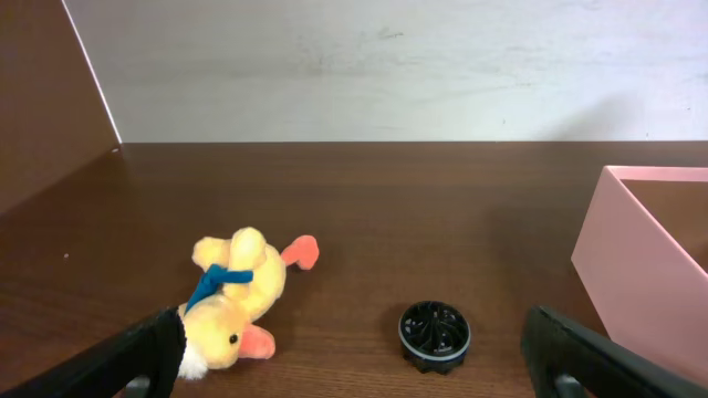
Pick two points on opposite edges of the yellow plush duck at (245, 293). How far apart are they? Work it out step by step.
Actual span ≈ 9.9 cm
Opposite edges: (228, 366), (260, 233)
Span in the image = √((260 − 228)² + (366 − 233)²) = 137 px
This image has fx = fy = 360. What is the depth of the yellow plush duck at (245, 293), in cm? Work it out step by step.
Depth = focal length × actual span ÷ span in the image = 360 × 9.9 ÷ 137 = 26.0 cm
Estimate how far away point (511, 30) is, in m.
0.513
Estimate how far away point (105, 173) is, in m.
0.585
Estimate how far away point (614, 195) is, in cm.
27.3
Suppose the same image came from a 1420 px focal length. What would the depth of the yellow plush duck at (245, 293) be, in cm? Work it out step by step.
Depth = focal length × actual span ÷ span in the image = 1420 × 9.9 ÷ 137 = 102.6 cm
